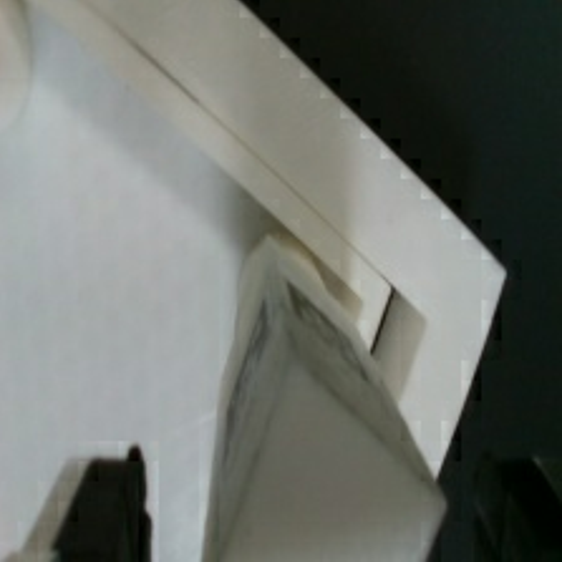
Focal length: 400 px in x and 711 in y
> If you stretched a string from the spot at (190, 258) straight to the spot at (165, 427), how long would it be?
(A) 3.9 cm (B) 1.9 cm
A
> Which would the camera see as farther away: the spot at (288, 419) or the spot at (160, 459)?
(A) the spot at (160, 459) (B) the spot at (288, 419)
A
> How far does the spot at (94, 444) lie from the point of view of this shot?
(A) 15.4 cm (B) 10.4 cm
A
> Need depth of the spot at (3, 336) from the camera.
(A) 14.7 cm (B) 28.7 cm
A
